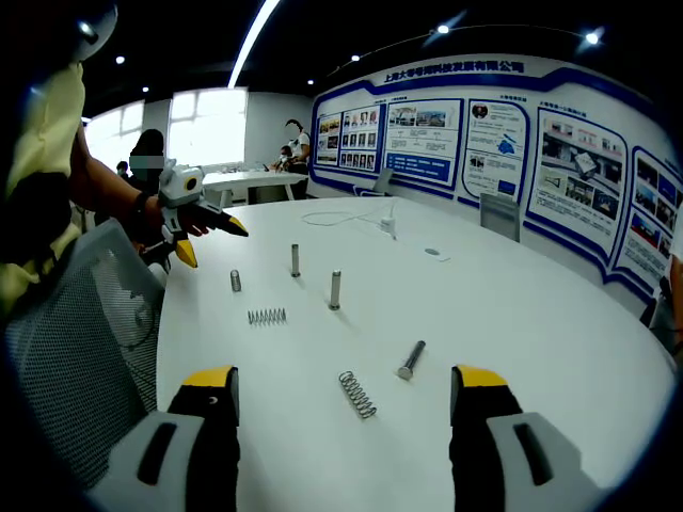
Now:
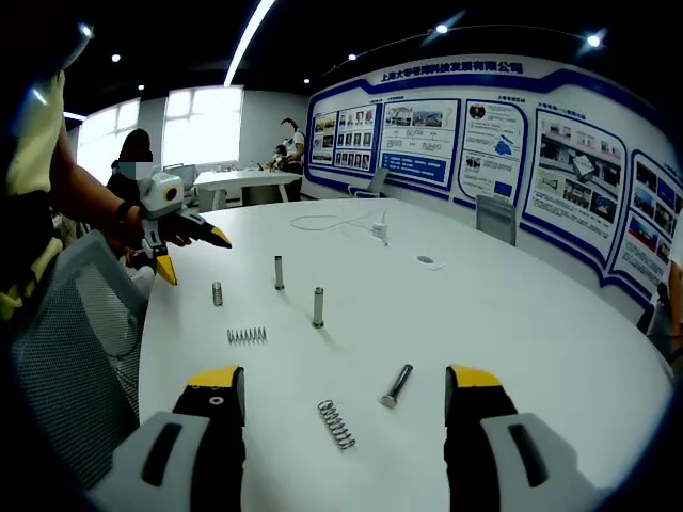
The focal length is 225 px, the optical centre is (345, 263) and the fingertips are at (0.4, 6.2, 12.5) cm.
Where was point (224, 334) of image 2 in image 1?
[245, 316]
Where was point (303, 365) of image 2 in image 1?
[322, 342]
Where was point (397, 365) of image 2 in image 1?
[410, 342]
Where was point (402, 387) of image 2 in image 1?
[417, 360]
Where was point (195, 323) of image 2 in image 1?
[214, 308]
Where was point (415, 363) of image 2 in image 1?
[427, 340]
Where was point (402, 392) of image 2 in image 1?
[417, 364]
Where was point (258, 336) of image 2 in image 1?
[278, 317]
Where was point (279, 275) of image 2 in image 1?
[295, 263]
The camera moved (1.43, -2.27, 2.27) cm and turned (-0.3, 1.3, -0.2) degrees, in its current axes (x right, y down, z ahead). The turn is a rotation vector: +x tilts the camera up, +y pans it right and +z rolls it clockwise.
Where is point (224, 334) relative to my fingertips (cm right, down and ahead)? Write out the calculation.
In image 1: (245, 316)
Lens distortion: too large to triangulate
Depth by eye ≈ 25.6 cm
Right of the camera ≈ -16.0 cm
Down from the camera ≈ 9.3 cm
From the fingertips = (right, down, depth) − fingertips = (-16.0, 9.3, 25.6) − (0.4, 6.2, 12.5) = (-16.4, 3.1, 13.1) cm
Would closing now pinch that exact spot? no
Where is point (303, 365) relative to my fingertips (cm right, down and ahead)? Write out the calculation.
In image 1: (322, 342)
Lens distortion: too large to triangulate
Depth by eye ≈ 23.5 cm
Right of the camera ≈ -4.8 cm
Down from the camera ≈ 11.6 cm
From the fingertips = (right, down, depth) − fingertips = (-4.8, 11.6, 23.5) − (0.4, 6.2, 12.5) = (-5.2, 5.4, 11.0) cm
Would closing now pinch that exact spot? no
